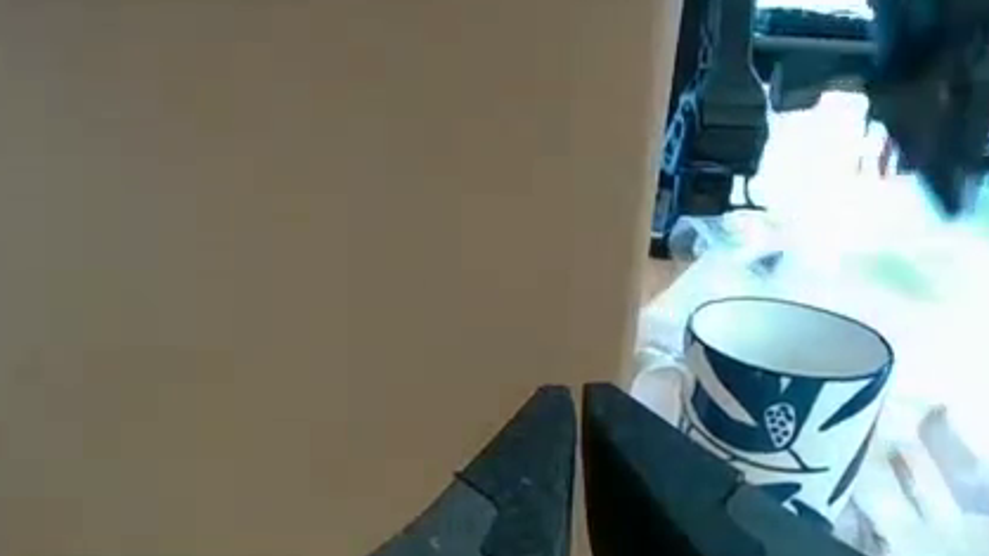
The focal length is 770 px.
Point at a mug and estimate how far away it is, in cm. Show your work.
Location: (748, 419)
Edge pixels: (689, 318), (868, 446)
Size in pixels = √((868 − 689)² + (446 − 318)²) = 220 px
Actual size ≈ 8.5 cm
Depth = focal length × actual size ÷ size in pixels = 770 × 8.5 ÷ 220 = 29.8 cm
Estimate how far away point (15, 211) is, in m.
0.147
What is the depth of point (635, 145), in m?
0.140
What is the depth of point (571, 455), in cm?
8.0
